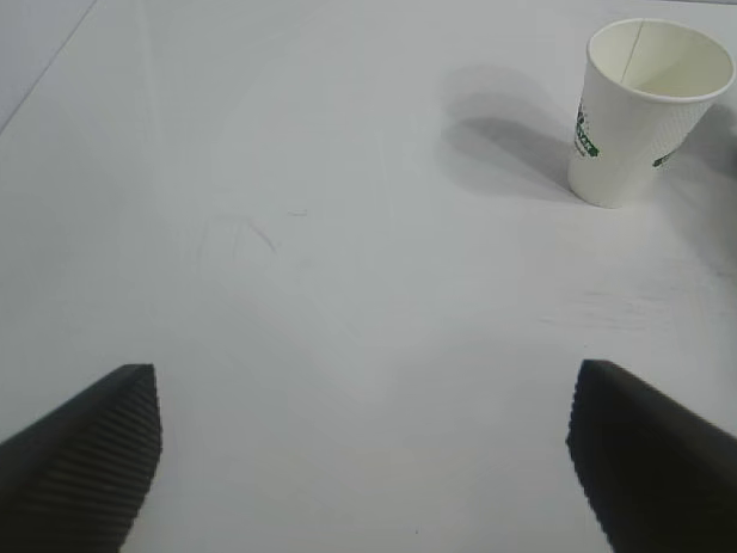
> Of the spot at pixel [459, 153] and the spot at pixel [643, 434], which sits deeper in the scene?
spot at pixel [459, 153]
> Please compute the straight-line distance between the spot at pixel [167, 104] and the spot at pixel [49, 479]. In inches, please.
20.6
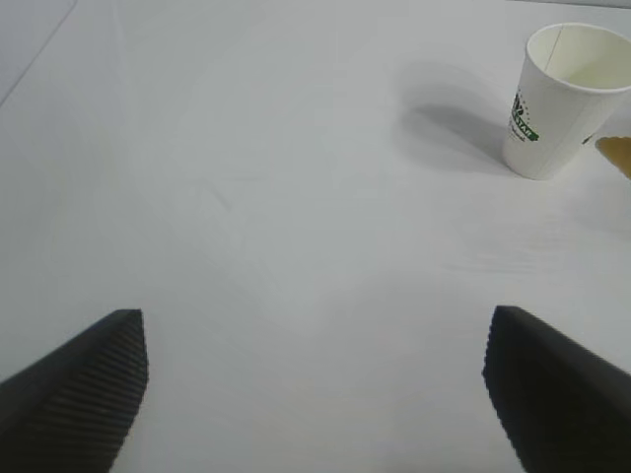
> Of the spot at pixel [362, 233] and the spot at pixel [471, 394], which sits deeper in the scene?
spot at pixel [362, 233]
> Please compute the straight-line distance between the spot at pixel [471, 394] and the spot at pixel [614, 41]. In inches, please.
11.9
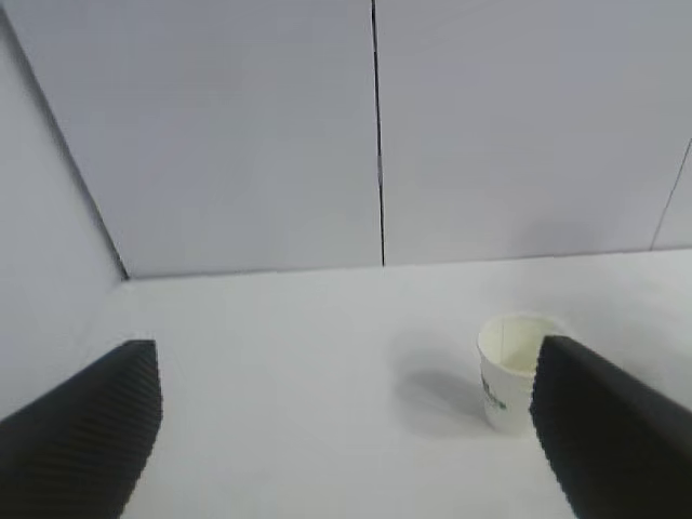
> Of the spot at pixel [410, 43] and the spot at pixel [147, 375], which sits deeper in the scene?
spot at pixel [410, 43]
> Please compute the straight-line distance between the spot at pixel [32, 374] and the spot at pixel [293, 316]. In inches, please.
12.2
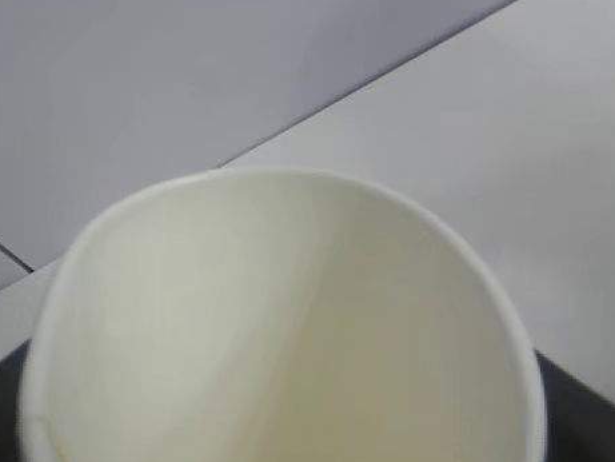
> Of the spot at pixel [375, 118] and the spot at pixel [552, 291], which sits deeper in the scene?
spot at pixel [375, 118]
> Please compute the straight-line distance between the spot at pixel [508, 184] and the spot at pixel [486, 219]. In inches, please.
0.9
